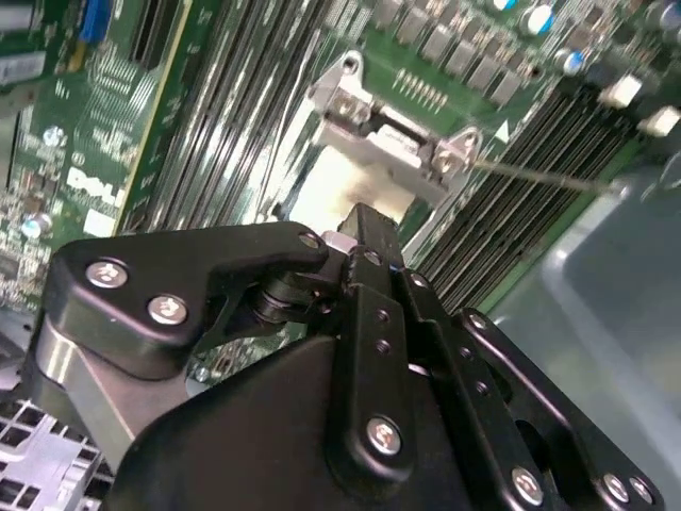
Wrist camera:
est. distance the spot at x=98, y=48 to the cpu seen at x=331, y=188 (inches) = 4
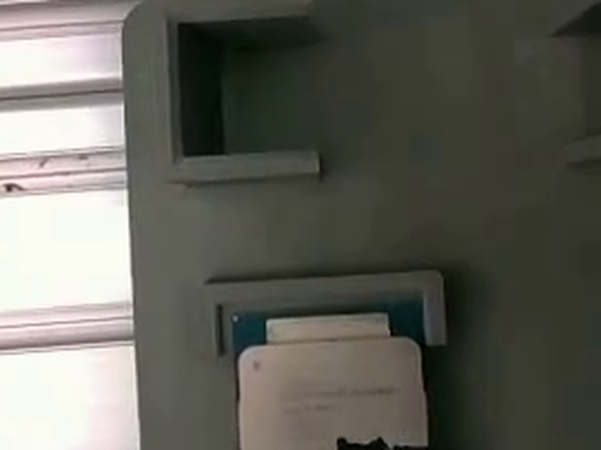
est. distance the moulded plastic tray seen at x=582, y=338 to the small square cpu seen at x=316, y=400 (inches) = 3
